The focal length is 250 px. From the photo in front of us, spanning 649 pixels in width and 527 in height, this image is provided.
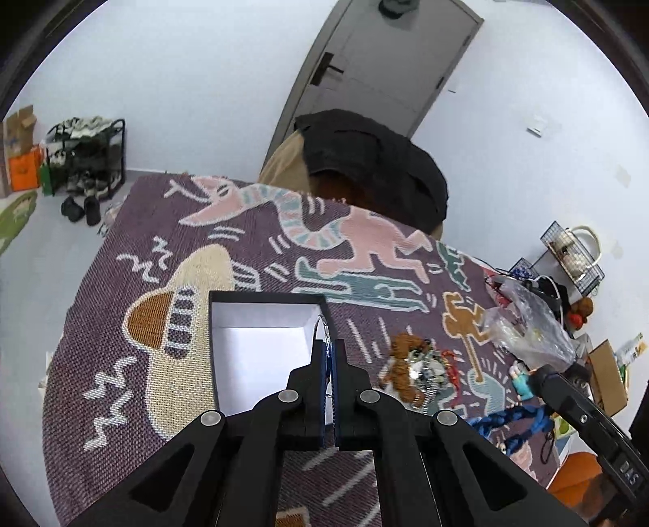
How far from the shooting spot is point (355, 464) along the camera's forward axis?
18.5 centimetres

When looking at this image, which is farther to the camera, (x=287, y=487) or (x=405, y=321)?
(x=405, y=321)

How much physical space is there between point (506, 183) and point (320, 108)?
1122mm

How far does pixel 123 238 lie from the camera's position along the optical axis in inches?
8.83

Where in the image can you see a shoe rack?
[85,162]

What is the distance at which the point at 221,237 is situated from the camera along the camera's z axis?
0.30 m

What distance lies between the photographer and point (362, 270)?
375 millimetres

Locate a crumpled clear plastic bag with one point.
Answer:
[527, 323]

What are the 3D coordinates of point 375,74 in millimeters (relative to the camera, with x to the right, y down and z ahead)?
(299, -1263, 1107)

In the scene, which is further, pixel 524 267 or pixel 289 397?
pixel 524 267

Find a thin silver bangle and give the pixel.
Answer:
(321,324)

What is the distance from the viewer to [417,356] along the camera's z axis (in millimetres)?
283

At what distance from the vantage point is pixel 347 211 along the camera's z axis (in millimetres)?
410

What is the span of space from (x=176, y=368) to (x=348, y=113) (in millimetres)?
669

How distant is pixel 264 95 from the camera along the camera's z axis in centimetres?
112.2

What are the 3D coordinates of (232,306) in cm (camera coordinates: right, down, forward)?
(-7.9, 2.1, 20.0)

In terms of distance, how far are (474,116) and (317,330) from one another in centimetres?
148.8

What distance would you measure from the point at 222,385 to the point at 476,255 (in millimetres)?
1172

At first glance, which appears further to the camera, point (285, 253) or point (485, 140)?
point (485, 140)

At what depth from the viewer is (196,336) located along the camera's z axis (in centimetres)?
20.7
